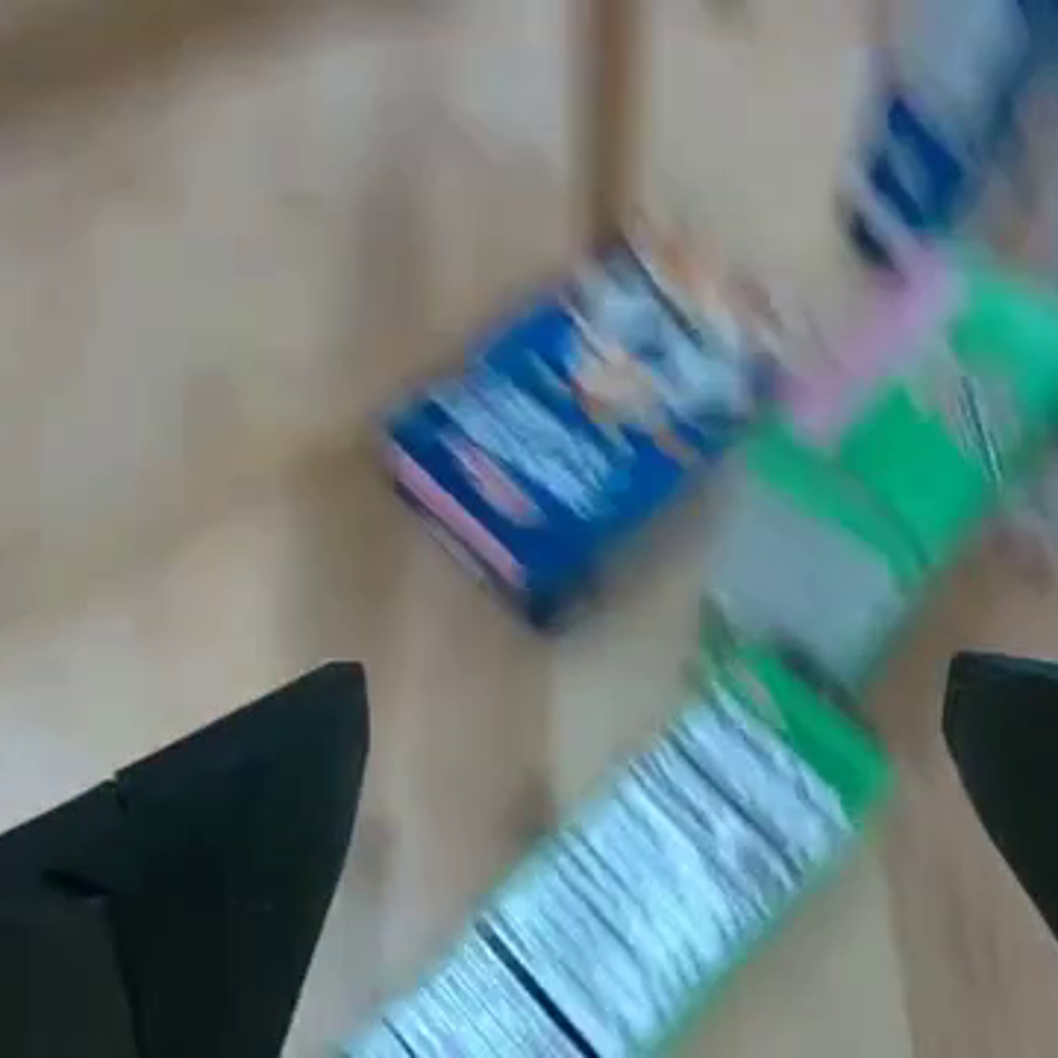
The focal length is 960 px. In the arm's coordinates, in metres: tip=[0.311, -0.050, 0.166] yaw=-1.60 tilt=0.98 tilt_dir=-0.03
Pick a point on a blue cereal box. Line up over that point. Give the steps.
Blue cereal box: pixel (606, 392)
Going straight down, the gripper lands at: (618, 950)
Gap right in the picture ≈ 0.001 m
Gap up in the picture ≈ 0.157 m
Picture right, in the arm's axes = (cos(yaw), sin(yaw)) = (cos(-1.60), sin(-1.60)) = (-0.029, -1.000)
Picture up, in the arm's axes = (-sin(yaw), cos(yaw)) = (1.000, -0.029)
Move = gap right * picture right + gap up * picture up = 0.001 * (-0.029, -1.000) + 0.157 * (1.000, -0.029) = (0.157, -0.006) m
New position = tip + move = (0.311, -0.050) + (0.157, -0.006) = (0.468, -0.056) m
Distance to move = sqrt(0.157^2 + (-0.006)^2) = 0.157 m
Lined up before moving (within 0.02 m)? 0.157 >= 0.02, so no
